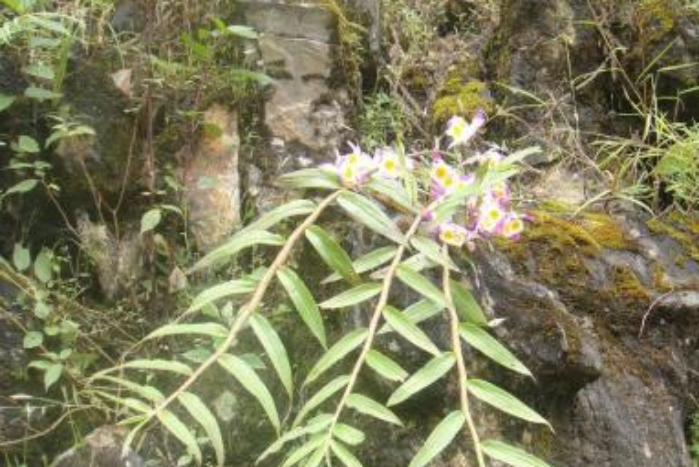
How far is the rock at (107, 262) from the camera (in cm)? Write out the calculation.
Opposite edges: (106, 224), (107, 298)
Physical size ~ 18.2 cm
Size in the image = sqrt((107 - 106)**2 + (298 - 224)**2) = 74 px
Focal length ~ 900 px
Depth = focal length * physical size / size in the image = 900 * 18.2 / 74 = 221.4 cm
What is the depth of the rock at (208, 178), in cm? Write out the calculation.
Opposite edges: (212, 106), (211, 248)
Physical size ~ 37.5 cm
Size in the image = sqrt((212 - 211)**2 + (248 - 106)**2) = 142 px
Depth = focal length * physical size / size in the image = 900 * 37.5 / 142 = 237.7 cm
